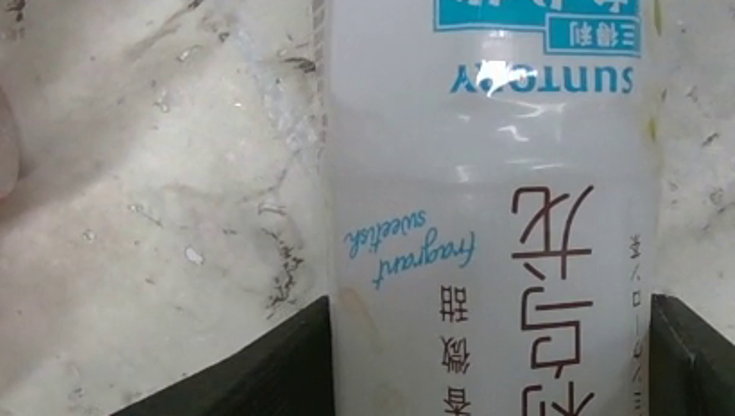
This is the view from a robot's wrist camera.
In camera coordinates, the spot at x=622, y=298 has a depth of 4.6 in.
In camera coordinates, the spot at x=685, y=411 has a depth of 3.9 in.
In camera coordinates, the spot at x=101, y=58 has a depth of 7.6 in.
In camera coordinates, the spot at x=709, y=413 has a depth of 3.5 in.
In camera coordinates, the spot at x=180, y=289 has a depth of 7.8 in.
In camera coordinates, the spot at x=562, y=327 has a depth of 4.5 in.
